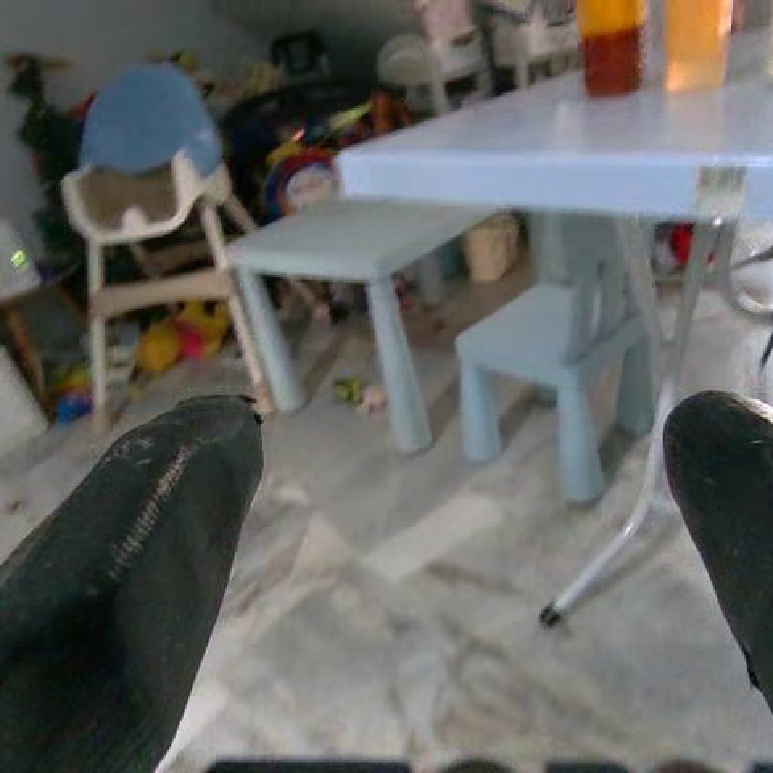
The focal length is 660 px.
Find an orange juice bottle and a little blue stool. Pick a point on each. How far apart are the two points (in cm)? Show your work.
Orange juice bottle: at (620, 57), depth ≈ 65.8 cm
Little blue stool: at (545, 353), depth ≈ 116.5 cm
Offset across the image ≈ 27.4 cm
Depth offset = 116.5 - 65.8 = 50.7 cm
Straight-line distance = √(offset across the image² + depth offset²) = √(27.4² + 50.7²) = 57.6 cm
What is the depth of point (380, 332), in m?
1.303
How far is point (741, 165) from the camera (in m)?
0.416
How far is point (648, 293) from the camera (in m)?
1.043
